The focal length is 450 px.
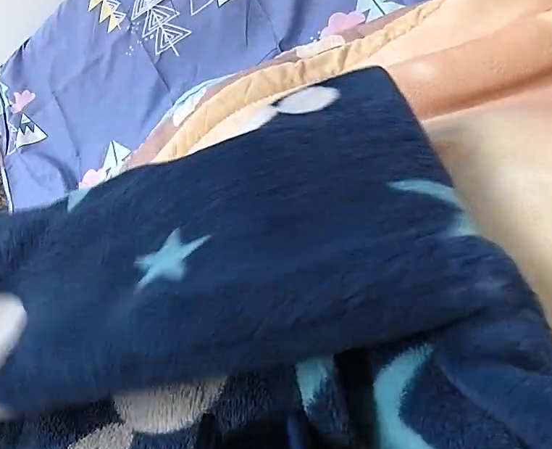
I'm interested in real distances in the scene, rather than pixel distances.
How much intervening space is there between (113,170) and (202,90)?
385mm

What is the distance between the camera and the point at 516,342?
9.3cm

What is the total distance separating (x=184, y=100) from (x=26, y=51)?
2.094 ft

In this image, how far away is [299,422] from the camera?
10.3 cm

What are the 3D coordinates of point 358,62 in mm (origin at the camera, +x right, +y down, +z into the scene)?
(87, -175, 452)

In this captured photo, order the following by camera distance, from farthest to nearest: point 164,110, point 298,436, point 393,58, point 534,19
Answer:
point 164,110, point 393,58, point 534,19, point 298,436

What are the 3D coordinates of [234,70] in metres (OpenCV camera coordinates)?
(-0.076, -0.301, 0.832)

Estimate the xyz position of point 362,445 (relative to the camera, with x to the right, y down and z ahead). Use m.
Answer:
(0.021, 0.051, 0.095)

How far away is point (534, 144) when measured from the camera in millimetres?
172

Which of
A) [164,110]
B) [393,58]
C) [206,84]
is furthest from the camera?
[164,110]

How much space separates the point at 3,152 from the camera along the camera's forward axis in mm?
1004

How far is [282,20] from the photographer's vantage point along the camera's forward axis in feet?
2.601

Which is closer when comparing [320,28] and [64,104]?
[320,28]

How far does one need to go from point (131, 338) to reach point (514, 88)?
1.046ft

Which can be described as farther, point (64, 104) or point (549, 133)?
point (64, 104)

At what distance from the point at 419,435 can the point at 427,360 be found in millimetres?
19

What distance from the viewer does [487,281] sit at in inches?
4.08

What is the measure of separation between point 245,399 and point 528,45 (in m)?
0.339

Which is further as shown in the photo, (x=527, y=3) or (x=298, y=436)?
(x=527, y=3)

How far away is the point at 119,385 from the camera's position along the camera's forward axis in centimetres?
11.1

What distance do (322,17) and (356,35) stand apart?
266 millimetres

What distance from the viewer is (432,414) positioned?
9.3 cm

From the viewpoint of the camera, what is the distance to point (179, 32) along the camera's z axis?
84.9 cm
